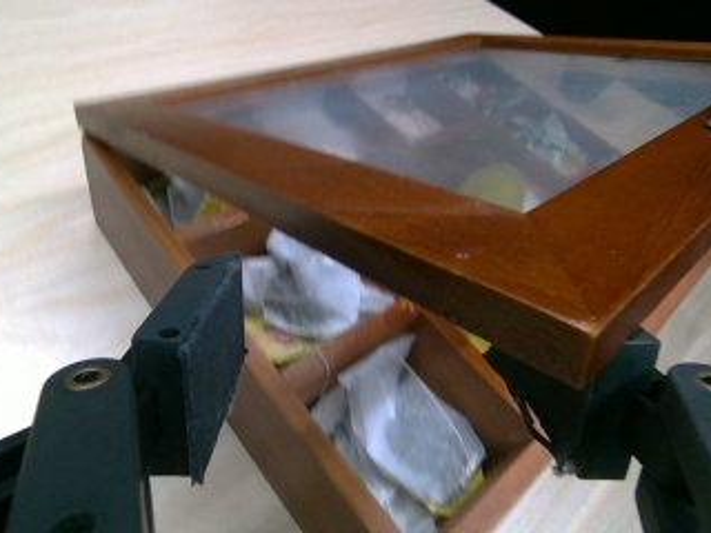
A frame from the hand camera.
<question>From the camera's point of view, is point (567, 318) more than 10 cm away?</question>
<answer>no</answer>
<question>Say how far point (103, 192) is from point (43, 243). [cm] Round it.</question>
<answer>roughly 4 cm</answer>
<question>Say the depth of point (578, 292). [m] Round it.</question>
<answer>I'd say 0.07 m.</answer>
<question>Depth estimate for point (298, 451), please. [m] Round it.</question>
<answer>Close to 0.13 m.</answer>
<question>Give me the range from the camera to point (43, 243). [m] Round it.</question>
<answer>Estimated at 0.20 m.</answer>
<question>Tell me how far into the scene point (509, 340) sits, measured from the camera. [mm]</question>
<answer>Roughly 69 mm from the viewpoint.</answer>
